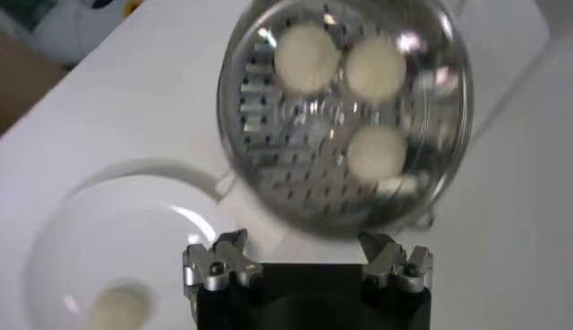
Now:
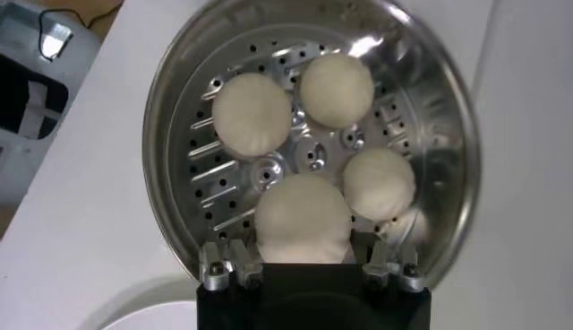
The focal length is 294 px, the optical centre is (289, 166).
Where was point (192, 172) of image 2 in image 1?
[244, 83]
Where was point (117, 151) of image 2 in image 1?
[178, 45]
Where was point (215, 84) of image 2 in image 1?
[286, 23]
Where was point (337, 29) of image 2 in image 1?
[394, 19]
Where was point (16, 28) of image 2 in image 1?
out of view
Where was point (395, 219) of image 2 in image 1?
[375, 186]
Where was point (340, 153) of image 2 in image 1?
[357, 119]
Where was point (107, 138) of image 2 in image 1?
[174, 31]
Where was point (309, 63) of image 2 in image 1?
[362, 38]
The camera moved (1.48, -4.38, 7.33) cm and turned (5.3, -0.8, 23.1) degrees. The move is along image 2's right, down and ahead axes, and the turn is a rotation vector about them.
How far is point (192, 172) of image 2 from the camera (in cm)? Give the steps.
In image 1: (244, 83)
Lens distortion: small
Corrected for the turn = (244, 83) rotated by (-5.3, 0.8, -23.1) degrees = (226, 134)
Disparity in y = 134 - 172 = -38 px
Pixels from centre = 134 - 166 = -32 px
Depth = (focal length * move down - pixels from centre * move ahead) / disparity = (294 * (-4.38) - (-32) * 7.33) / (-38) = (-1287.72 - (-234.56)) / (-38) = -1053.16 / (-38) = 27.7 cm
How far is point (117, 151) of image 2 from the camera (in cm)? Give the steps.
In image 1: (178, 45)
Lens distortion: small
Corrected for the turn = (178, 45) rotated by (-5.3, 0.8, -23.1) degrees = (153, 126)
Disparity in x = 153 - 117 = 36 px
Pixels from centre = 153 - 289 = -136 px
Depth = (focal length * move right - pixels from centre * move ahead) / disparity = (294 * 1.48 - (-136) * 7.33) / 36 = (435.12 - (-996.88)) / 36 = 1432 / 36 = 39.8 cm
